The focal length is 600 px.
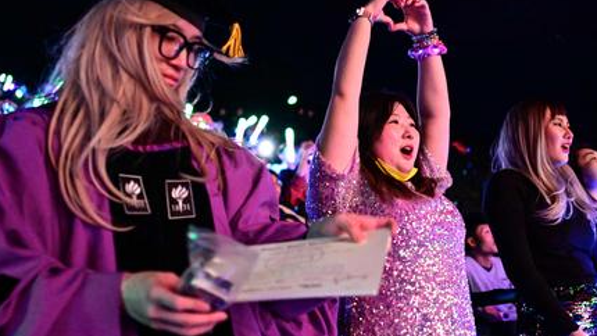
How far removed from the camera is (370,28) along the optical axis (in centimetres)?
229

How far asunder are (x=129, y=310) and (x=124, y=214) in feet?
1.01

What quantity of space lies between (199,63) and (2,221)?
0.64 metres

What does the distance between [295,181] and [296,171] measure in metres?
0.46

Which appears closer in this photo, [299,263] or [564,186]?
[299,263]

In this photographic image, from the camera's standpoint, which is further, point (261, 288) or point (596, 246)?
point (596, 246)

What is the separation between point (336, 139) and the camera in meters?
2.17

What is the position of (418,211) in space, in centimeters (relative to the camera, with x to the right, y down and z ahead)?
(45, 16, 221)

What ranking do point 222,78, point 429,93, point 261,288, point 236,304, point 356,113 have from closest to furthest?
point 261,288
point 236,304
point 356,113
point 429,93
point 222,78

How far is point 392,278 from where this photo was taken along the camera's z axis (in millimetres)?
2113

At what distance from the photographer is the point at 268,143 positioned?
43.1ft

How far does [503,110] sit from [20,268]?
10.0 metres

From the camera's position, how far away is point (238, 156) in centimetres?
165

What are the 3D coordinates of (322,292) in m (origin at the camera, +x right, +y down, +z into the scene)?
(0.04, 0.18, 0.88)

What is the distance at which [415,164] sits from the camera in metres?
2.57

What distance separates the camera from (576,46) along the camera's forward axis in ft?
26.9

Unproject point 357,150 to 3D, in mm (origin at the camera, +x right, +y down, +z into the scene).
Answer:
(228, -66, 2303)

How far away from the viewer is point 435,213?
2241 millimetres

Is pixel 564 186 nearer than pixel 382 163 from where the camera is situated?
No

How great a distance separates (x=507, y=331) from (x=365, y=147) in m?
3.06

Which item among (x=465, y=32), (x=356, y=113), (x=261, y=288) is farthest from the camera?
(x=465, y=32)

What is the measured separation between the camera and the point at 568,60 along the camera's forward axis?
8518mm

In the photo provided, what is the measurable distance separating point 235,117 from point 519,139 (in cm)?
1271
